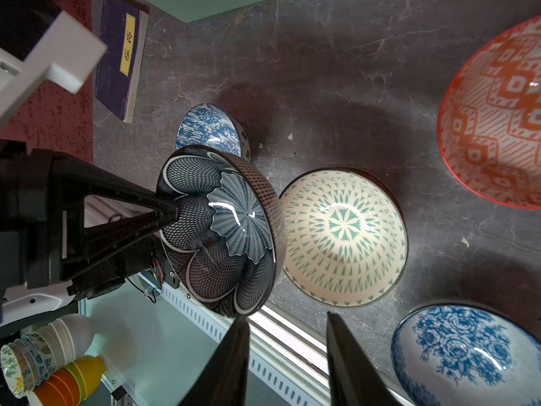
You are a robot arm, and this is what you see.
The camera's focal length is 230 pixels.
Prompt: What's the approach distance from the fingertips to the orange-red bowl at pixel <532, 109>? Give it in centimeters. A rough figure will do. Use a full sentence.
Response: The axial distance from the jaws to the orange-red bowl at pixel <532, 109> is 13 centimeters.

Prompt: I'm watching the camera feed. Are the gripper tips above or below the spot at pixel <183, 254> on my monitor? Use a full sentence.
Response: In the shot, the gripper tips are below the spot at pixel <183, 254>.

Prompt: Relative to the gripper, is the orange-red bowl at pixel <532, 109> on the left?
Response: No.

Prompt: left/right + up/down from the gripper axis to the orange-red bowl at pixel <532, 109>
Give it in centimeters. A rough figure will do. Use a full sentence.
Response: The alignment correction needed for the orange-red bowl at pixel <532, 109> in the gripper's own frame is 20 centimeters to the right and 7 centimeters up.

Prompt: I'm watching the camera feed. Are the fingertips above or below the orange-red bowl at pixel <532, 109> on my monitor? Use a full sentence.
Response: The fingertips appear below the orange-red bowl at pixel <532, 109> in the 2D image.

